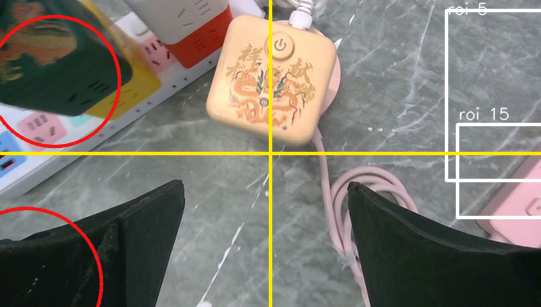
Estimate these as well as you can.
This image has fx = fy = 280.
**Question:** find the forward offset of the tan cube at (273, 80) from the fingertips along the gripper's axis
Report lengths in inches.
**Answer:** ~1.3 inches

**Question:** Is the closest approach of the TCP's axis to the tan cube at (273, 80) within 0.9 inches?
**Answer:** no

